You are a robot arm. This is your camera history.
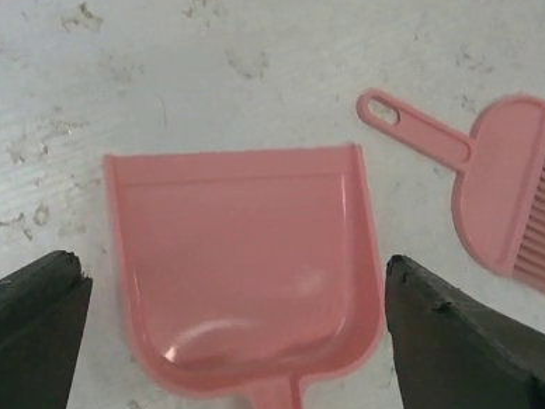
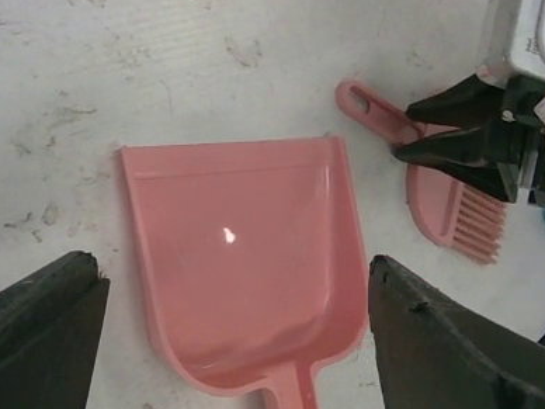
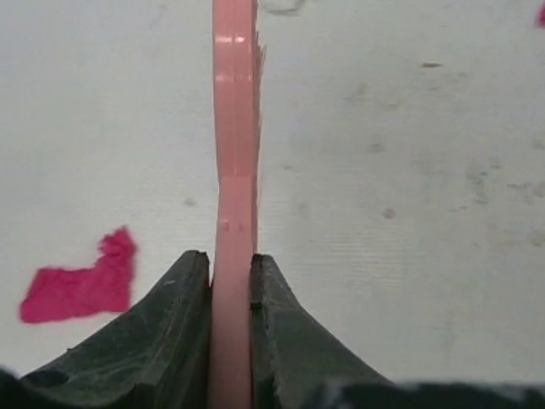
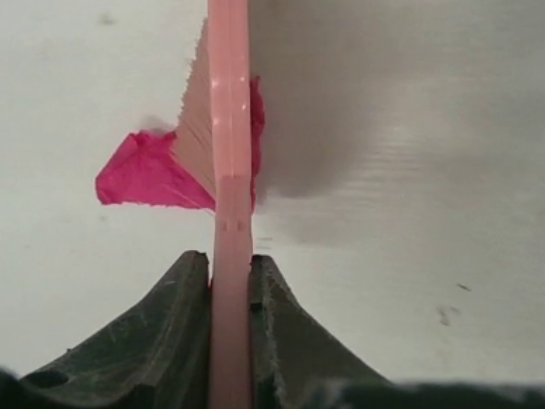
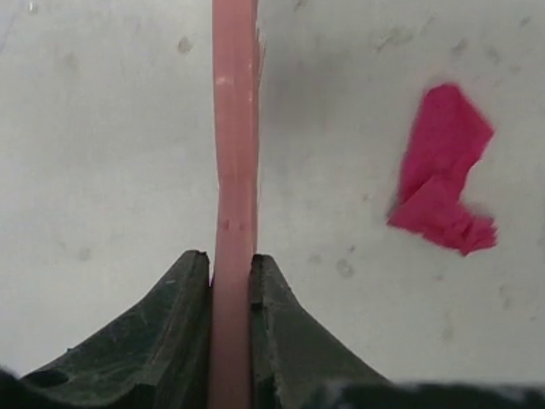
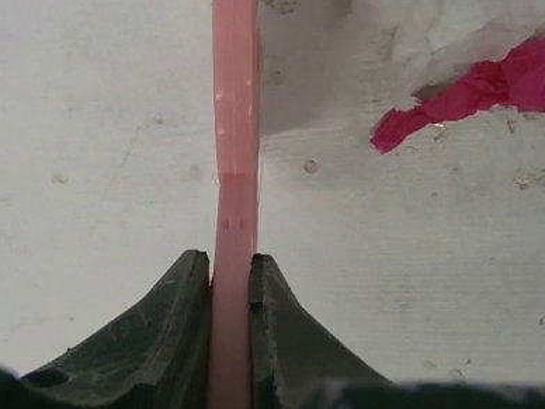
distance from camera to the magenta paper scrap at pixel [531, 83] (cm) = 24.6
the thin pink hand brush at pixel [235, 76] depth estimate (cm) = 14.6
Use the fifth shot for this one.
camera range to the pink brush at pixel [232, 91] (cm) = 14.8
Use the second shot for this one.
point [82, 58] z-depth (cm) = 27.8
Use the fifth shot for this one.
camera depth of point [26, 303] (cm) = 34.4
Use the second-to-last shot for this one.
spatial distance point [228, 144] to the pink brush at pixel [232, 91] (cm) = 1.3
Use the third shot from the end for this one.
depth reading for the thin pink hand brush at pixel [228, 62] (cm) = 14.5
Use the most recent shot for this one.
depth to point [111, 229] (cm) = 33.4
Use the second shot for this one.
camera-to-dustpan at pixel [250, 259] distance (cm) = 33.8
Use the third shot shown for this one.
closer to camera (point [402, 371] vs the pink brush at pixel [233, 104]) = pink brush at pixel [233, 104]
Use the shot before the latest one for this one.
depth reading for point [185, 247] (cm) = 33.3
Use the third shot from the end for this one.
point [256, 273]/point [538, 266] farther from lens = point [538, 266]
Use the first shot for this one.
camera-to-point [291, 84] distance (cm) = 35.3
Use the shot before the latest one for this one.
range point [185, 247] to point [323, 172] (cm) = 8.5
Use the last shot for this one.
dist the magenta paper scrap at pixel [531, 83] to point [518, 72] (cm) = 0.7
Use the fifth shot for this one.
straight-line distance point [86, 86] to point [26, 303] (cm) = 13.1
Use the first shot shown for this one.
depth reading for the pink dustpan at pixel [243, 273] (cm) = 33.4
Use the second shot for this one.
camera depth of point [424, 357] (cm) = 10.1
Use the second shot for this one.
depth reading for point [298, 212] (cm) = 36.0
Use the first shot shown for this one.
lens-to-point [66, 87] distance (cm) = 30.9
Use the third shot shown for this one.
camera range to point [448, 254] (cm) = 40.3
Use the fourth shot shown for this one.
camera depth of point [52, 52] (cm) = 28.0
